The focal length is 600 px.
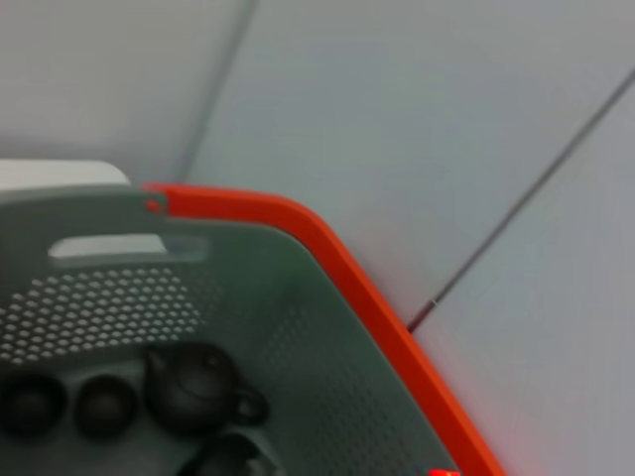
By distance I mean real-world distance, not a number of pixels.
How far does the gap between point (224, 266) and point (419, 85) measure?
0.639 ft

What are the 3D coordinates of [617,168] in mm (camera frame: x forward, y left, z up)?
(308, -149, 37)

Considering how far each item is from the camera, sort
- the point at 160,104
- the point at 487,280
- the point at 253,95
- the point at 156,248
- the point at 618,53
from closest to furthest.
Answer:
the point at 618,53 → the point at 487,280 → the point at 156,248 → the point at 253,95 → the point at 160,104

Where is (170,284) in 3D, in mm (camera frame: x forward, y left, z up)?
(454, 116, -32)

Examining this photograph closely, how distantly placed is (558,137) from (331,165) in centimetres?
20.2

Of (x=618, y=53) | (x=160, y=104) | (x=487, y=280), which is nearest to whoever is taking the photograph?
(x=618, y=53)

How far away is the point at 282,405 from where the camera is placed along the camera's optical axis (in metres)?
0.486

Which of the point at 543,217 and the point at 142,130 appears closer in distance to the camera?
the point at 543,217

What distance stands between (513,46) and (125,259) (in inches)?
11.27

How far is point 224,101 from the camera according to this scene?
25.58 inches

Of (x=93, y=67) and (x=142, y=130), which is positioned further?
(x=142, y=130)

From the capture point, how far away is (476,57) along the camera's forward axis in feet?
1.245

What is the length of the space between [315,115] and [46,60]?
27.4 centimetres

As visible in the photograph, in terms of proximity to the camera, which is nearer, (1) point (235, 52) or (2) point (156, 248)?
(2) point (156, 248)

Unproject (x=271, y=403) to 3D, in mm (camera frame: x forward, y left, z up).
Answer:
(498, 43, -134)

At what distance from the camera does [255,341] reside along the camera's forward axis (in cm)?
50.9

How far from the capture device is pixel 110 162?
2.319 feet

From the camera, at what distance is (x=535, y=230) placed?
1.127 feet

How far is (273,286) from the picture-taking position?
475 millimetres

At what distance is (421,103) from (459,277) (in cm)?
12.4

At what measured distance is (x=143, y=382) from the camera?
0.475 m

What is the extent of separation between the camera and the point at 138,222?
39.8cm

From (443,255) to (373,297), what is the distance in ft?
0.178
